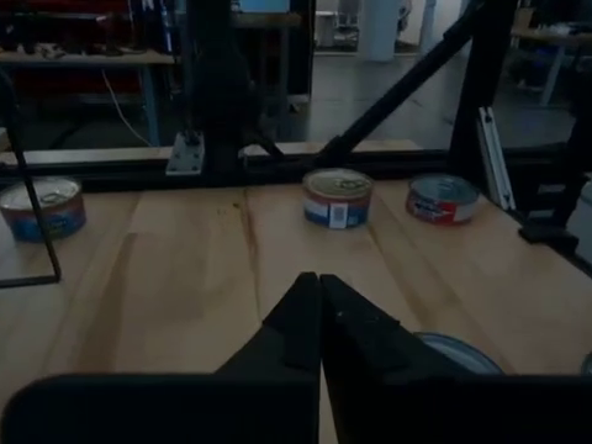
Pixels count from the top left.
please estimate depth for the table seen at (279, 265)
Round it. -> Looks like 0.4 m.
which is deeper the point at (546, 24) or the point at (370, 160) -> The point at (546, 24) is more distant.
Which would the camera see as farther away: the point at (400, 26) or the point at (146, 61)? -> The point at (400, 26) lies farther out.
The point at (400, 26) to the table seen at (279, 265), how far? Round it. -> Best guess: 4.9 m.
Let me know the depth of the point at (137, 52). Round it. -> Around 2.5 m.
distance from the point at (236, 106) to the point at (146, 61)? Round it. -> The distance is about 2.2 m.
